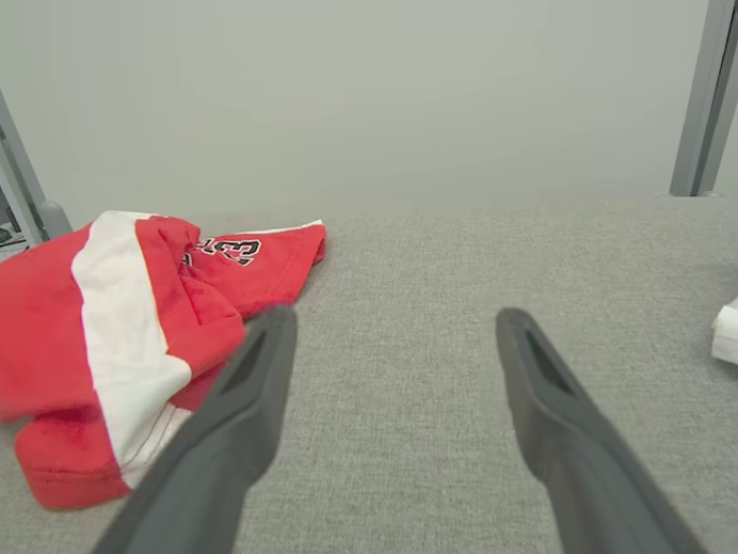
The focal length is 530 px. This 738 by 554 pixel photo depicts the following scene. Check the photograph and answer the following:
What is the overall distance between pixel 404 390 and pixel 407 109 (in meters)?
0.544

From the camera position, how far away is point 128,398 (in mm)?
224

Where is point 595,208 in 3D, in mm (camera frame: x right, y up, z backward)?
(178, 54, -398)

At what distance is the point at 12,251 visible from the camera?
1277 mm

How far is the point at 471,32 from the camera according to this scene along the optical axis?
2.118 ft

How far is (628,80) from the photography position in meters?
0.637

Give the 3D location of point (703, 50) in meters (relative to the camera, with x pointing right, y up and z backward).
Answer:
(0.407, 0.277, -0.603)

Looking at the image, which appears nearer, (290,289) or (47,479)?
(47,479)

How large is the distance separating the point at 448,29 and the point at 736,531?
62.5 centimetres

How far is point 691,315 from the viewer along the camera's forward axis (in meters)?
0.266

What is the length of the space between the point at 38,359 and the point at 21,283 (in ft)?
0.222

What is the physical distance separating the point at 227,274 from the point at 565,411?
0.278m

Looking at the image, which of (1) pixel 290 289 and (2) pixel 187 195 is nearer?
(1) pixel 290 289

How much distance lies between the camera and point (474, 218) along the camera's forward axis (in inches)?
16.04

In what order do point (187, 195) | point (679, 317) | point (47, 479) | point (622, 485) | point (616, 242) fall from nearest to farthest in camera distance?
point (622, 485)
point (47, 479)
point (679, 317)
point (616, 242)
point (187, 195)

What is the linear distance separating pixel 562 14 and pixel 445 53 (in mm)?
148

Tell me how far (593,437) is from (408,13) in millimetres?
677

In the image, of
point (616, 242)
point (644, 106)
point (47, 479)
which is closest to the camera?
point (47, 479)

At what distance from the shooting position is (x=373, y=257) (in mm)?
368

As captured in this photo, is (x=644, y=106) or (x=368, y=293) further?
(x=644, y=106)

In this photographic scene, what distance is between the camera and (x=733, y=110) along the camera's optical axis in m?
0.637

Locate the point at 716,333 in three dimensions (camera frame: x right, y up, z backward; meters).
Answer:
(0.160, -0.026, -0.226)

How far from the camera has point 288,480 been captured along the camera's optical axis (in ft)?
0.713
